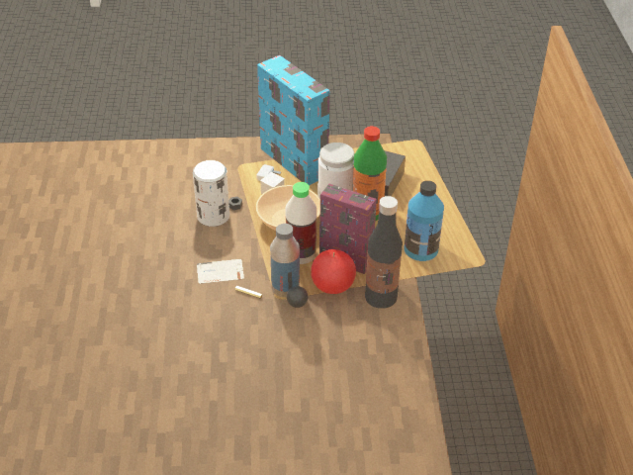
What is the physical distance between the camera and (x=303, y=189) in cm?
172.6

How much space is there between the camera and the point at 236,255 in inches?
72.39

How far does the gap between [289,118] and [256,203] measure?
190mm

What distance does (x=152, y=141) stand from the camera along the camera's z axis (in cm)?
210.6

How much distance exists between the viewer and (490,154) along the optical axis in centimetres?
307.8

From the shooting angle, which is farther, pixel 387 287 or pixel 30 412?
pixel 387 287

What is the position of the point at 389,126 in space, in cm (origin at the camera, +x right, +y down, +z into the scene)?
(24.4, -37.4, 318.9)

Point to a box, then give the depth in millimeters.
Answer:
[346,223], 1739 millimeters

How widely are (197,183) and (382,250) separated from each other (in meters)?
0.41

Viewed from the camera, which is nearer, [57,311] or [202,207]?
[57,311]

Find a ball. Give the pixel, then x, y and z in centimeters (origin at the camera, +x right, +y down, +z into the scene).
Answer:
(297, 297), at (-3.5, 10.8, 171.2)

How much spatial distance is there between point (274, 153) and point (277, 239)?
40.6cm

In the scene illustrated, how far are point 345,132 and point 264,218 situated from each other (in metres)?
1.32

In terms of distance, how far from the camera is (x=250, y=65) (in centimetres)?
345.5

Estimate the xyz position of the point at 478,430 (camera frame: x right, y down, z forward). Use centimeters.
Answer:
(38.9, 46.5, 228.3)

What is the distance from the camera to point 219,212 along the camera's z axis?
1873 millimetres

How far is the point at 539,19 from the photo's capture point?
3716 mm

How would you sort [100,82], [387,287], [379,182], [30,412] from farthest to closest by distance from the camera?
[100,82] > [379,182] > [387,287] > [30,412]

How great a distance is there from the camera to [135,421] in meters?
1.55
